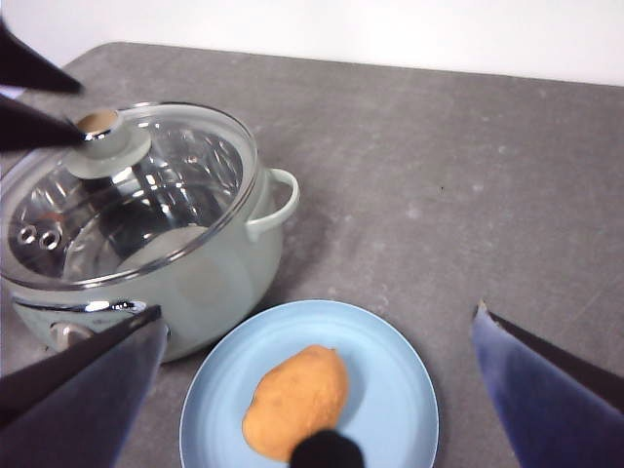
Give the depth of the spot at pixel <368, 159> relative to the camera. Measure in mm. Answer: 586 mm.
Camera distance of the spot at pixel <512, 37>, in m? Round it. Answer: 0.65 m.
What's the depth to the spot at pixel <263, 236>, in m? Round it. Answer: 0.39 m.
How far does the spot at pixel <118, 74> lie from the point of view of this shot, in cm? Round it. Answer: 84 cm.
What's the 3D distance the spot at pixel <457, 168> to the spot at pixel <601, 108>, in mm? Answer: 233 mm.
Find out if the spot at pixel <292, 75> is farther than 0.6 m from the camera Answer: Yes.
